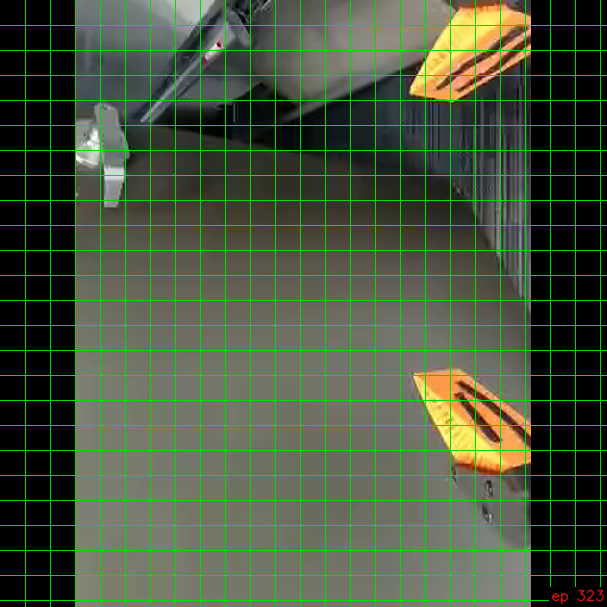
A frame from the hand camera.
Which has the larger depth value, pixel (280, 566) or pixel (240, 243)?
pixel (240, 243)
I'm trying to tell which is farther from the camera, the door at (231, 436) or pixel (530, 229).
pixel (530, 229)
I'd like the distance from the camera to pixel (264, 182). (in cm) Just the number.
69.5
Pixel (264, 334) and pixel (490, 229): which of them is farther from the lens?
pixel (490, 229)
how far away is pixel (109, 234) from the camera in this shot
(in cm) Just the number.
51.2
